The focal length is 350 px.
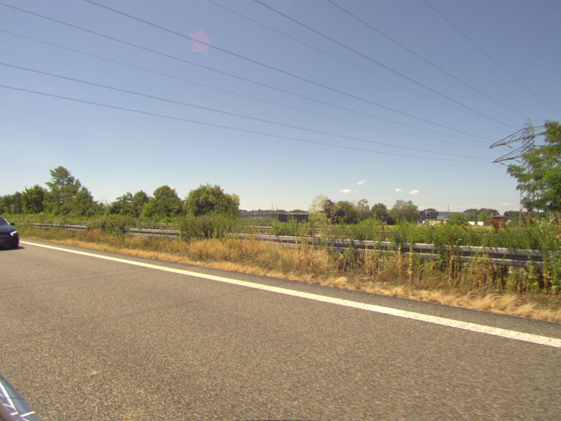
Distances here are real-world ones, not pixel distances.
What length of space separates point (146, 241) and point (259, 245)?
6.74m

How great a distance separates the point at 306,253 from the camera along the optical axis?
28.7ft

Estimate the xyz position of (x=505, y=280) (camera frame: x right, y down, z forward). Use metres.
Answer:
(4.01, 1.21, 6.28)

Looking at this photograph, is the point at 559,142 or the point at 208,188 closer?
the point at 559,142

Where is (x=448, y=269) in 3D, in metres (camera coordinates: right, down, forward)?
(3.33, 1.15, 6.97)

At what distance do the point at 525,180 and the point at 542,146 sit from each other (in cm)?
310

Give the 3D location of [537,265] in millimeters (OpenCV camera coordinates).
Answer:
(4449, 918, 6117)

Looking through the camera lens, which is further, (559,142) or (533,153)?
(533,153)

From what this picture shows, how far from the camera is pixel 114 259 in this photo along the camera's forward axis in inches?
444

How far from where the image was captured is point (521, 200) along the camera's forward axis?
25.4 m

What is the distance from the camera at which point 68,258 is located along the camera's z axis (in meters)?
11.6

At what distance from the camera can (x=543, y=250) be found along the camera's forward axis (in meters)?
5.92

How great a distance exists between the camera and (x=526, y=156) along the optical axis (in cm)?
2450

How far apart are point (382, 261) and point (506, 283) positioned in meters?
2.33

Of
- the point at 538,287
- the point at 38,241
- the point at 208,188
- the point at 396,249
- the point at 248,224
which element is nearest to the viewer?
the point at 538,287

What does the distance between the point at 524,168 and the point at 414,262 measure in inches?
912

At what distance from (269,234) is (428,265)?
4600 millimetres

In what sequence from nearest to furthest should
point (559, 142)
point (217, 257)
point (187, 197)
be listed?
1. point (217, 257)
2. point (559, 142)
3. point (187, 197)

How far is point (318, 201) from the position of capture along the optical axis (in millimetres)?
9301

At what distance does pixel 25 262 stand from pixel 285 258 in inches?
327

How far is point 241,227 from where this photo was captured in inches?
438

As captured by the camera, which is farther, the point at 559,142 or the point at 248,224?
the point at 559,142

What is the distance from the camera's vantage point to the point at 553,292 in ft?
18.2
